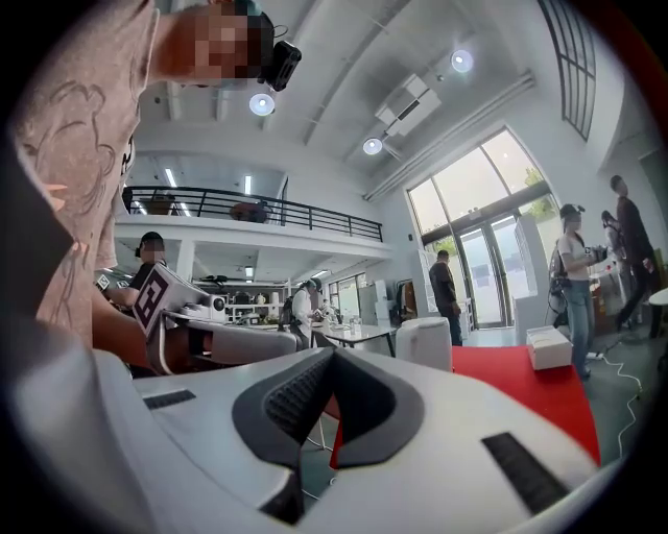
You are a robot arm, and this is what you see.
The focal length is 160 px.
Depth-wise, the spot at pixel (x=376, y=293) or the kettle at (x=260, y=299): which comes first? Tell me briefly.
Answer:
Going with the kettle at (x=260, y=299).
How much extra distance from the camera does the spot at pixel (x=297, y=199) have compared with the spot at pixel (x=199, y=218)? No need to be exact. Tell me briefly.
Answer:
Roughly 1.3 m farther from the camera.
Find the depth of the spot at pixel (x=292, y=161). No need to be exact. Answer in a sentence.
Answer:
I'd say 3.7 m.
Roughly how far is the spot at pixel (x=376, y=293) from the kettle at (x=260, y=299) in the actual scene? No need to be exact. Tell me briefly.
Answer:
roughly 3.0 m
